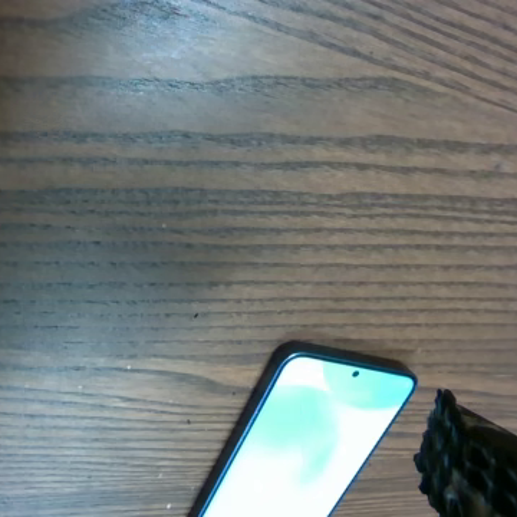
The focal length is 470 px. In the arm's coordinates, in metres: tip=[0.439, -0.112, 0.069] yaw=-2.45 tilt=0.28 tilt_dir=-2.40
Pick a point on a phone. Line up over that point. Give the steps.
Phone: pixel (331, 395)
Where the gripper would land: (146, 266)
Offset right in the picture ≈ 0.075 m
Offset up in the picture ≈ -0.069 m
Picture right, in the arm's axes = (cos(yaw), sin(yaw)) = (cos(-2.45), sin(-2.45)) = (-0.770, -0.638)
Picture up, in the arm's axes = (-sin(yaw), cos(yaw)) = (0.638, -0.770)
Move = offset right × picture right + offset up × picture up = 0.075 × (-0.770, -0.638) + (-0.069) × (0.638, -0.770) = (-0.102, 0.005) m
New position = tip + move = (0.439, -0.112) + (-0.102, 0.005) = (0.337, -0.107) m
Distance to move = √((-0.102)² + 0.005²) = 0.102 m
Lined up to begin with (within 0.02 m)? 0.102 ≥ 0.02, so no
